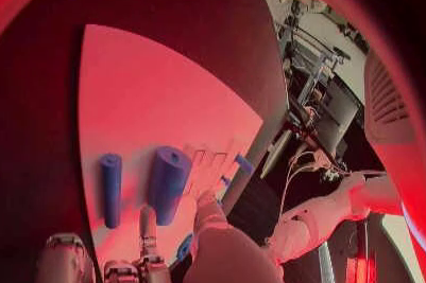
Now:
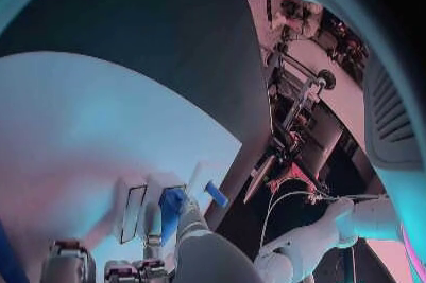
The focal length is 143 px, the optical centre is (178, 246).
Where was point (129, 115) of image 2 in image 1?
[197, 100]
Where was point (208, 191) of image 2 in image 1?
[237, 161]
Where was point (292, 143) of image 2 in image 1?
[308, 119]
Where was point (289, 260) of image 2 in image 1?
[306, 226]
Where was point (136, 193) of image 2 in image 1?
[197, 156]
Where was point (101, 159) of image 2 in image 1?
[179, 129]
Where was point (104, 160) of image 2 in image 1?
[180, 130]
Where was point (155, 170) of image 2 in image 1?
[206, 141]
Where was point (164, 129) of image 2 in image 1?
[214, 111]
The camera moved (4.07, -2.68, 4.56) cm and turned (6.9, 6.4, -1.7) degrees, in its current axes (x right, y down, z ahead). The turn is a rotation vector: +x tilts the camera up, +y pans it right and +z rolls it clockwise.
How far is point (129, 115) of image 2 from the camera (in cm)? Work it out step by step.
Match in image 1: (197, 100)
Lens distortion: too large to triangulate
Depth: about 7.5 cm
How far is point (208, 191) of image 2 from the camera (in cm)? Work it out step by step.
Match in image 1: (237, 161)
Lens distortion: too large to triangulate
Depth: about 23.5 cm
